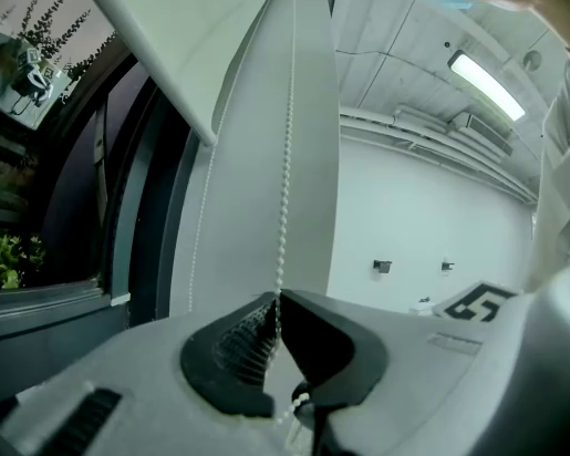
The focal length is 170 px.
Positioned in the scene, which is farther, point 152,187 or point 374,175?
point 374,175

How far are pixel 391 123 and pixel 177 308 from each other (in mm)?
2000

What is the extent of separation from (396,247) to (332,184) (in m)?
1.942

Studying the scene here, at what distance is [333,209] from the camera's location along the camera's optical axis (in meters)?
0.232

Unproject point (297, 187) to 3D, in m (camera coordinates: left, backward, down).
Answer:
(-0.018, -0.233, -0.058)

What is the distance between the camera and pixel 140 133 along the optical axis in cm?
14.8

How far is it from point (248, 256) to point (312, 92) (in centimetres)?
30.0

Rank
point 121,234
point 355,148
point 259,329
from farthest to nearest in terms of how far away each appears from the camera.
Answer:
point 355,148 → point 121,234 → point 259,329

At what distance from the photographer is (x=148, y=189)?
186mm

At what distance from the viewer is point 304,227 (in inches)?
9.08

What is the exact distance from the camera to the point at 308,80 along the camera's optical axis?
24.6cm

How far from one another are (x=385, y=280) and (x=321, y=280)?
1.903 m

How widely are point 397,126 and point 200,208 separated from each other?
197.3cm

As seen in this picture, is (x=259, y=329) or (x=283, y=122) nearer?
(x=259, y=329)

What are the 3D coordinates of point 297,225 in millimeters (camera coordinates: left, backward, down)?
(-17, -230, -4)

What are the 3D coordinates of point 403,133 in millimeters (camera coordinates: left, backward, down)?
(-1308, -1457, -990)

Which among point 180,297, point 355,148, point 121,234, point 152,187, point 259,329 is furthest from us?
point 355,148

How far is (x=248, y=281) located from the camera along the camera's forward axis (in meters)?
0.225

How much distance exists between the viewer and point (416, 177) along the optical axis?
1785 mm

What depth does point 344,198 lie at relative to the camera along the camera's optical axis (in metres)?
1.735

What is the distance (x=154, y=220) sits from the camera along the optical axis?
186 mm

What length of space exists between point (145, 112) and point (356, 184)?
1909 millimetres

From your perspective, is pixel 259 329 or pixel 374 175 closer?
pixel 259 329
